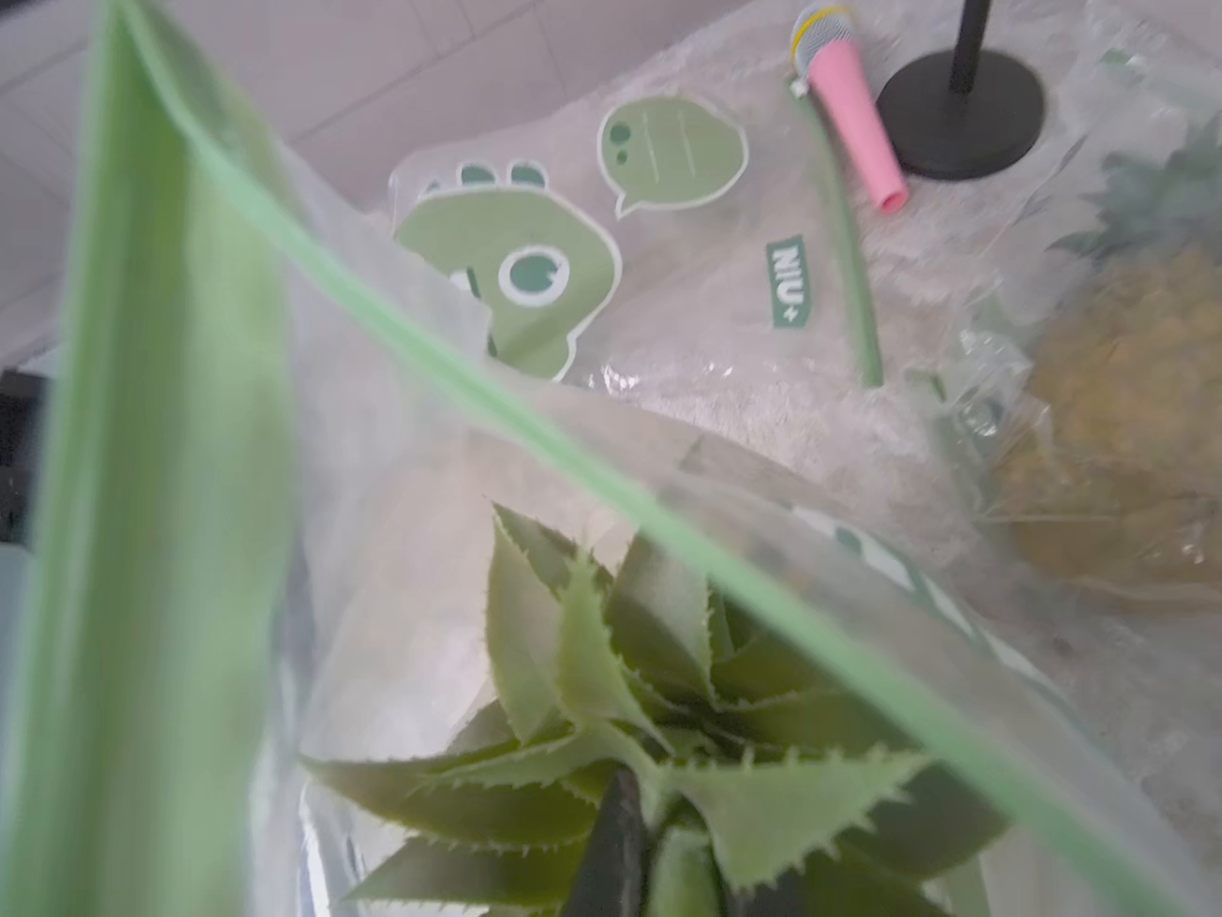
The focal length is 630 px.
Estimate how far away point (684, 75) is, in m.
0.565
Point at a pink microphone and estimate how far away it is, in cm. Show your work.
Location: (823, 48)
Edges: (810, 7), (879, 209)
Apparent size = sqrt((879 - 810)**2 + (209 - 7)**2) = 213 px
Physical size ~ 16.4 cm
Depth = focal length * physical size / apparent size = 630 * 16.4 / 213 = 48.5 cm
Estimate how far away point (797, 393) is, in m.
0.406
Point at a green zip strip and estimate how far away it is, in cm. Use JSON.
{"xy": [861, 310], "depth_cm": 41.9}
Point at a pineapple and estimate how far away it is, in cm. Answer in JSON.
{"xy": [1147, 469], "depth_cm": 23.5}
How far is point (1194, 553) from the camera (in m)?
0.224
